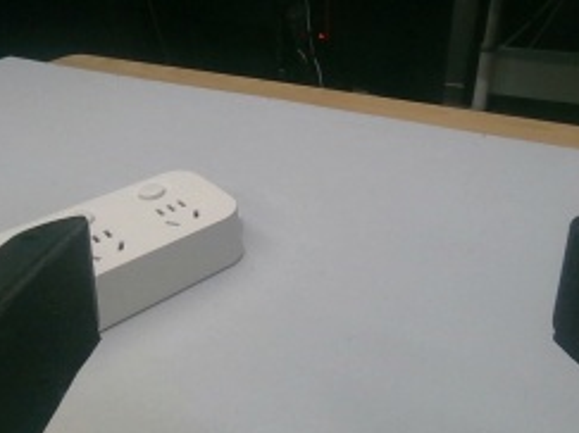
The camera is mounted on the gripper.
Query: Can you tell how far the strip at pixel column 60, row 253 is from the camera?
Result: 0.078 m
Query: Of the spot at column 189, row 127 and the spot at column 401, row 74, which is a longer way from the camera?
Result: The spot at column 401, row 74
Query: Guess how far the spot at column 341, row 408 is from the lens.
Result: 0.203 m
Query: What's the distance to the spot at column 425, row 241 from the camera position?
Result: 0.295 m
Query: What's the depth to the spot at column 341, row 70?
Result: 2.119 m
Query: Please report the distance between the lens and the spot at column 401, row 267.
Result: 0.275 m
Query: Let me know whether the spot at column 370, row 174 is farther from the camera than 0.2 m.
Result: Yes
